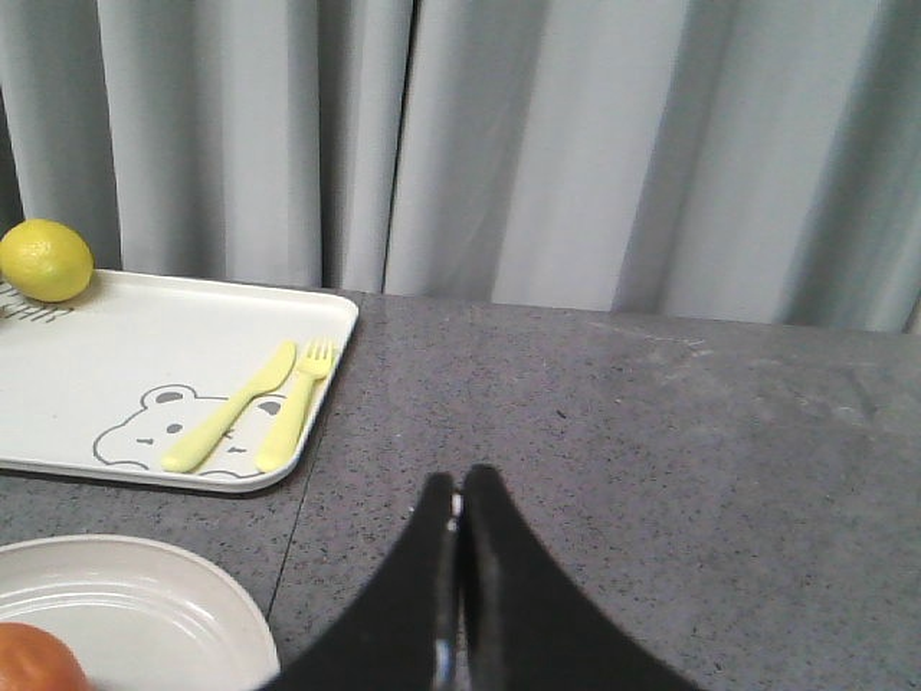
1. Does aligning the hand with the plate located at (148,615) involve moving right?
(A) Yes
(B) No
B
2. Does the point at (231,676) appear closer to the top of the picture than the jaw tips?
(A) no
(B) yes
A
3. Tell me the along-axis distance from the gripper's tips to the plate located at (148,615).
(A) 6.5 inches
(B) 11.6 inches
A
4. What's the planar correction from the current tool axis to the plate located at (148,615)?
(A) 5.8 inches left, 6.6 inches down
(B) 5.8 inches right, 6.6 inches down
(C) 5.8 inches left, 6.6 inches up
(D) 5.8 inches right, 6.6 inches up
A
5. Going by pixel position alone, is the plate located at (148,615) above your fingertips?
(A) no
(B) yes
A
